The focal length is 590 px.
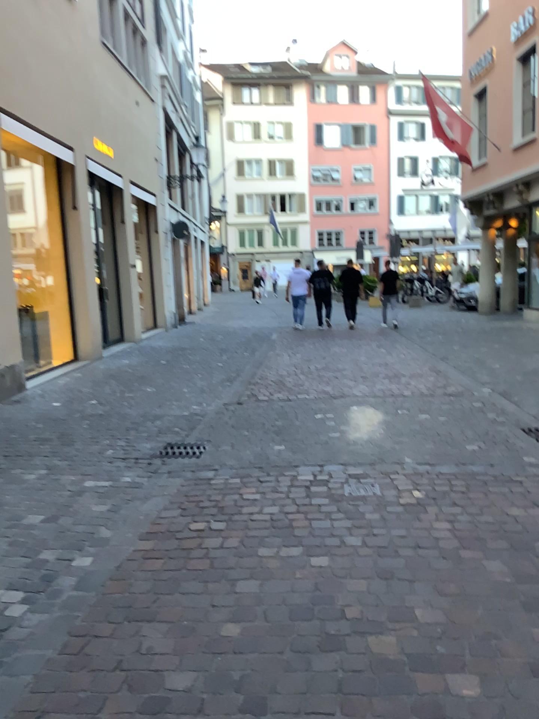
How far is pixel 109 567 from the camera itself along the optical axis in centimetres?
286

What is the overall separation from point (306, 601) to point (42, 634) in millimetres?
1043

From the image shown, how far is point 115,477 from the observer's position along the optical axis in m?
4.23

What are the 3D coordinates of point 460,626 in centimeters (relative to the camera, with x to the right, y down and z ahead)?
(71, 102, 220)

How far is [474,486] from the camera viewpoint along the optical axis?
12.0 ft

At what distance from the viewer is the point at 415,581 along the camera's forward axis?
2.54 meters

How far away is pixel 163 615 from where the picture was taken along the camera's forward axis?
94.5 inches

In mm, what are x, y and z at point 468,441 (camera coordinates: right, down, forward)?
(1565, 697, 4641)

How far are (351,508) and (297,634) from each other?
1252 millimetres

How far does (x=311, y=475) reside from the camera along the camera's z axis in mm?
4062

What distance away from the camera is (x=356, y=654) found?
6.77 feet

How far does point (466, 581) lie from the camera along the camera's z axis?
2521mm

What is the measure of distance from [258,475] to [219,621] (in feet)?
6.03

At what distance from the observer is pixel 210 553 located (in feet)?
9.59

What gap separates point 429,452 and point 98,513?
93.8 inches

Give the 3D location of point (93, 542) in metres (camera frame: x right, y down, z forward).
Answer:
(-0.93, 1.01, 3.15)
